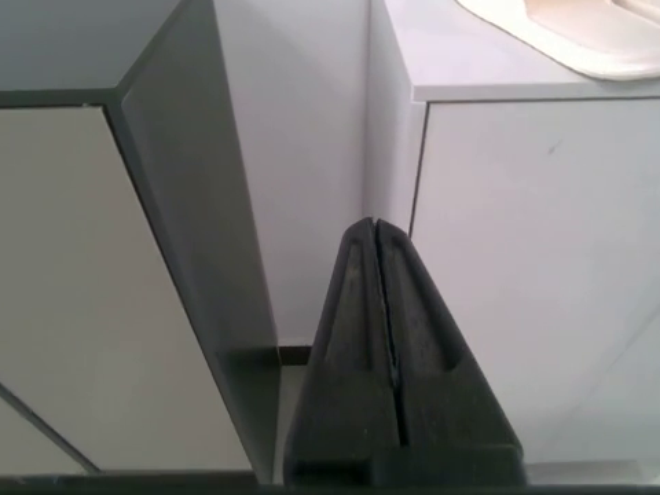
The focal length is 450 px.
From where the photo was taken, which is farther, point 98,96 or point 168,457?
point 168,457

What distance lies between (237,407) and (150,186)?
31.3 centimetres

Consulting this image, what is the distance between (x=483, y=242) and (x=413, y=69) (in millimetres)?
159

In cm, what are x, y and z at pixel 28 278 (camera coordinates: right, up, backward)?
(-23.5, -2.4, -35.2)

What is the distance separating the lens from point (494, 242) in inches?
15.20

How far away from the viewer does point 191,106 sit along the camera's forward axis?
15.92 inches

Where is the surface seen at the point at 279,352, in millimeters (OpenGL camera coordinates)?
(-101, -214, -914)

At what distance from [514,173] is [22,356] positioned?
46.8cm

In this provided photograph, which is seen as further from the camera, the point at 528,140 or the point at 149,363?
the point at 149,363

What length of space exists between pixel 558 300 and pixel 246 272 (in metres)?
0.387

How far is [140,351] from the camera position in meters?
0.426

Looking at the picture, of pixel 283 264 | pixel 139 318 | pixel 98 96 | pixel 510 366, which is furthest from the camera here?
pixel 283 264

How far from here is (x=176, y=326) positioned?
40.3cm

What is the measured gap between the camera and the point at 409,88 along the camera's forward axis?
30.6 cm

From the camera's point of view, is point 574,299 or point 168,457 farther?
point 168,457

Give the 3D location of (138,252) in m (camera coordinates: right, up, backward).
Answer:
(-0.143, -0.004, -0.338)

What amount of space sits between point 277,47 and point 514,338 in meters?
0.425

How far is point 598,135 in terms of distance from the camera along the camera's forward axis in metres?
0.316

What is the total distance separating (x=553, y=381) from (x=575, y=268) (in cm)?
21.8

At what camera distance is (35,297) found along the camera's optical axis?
0.368 meters

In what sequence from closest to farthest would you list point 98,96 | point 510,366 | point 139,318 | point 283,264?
1. point 98,96
2. point 139,318
3. point 510,366
4. point 283,264

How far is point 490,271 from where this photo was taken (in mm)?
411

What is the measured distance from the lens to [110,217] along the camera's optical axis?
0.315 meters
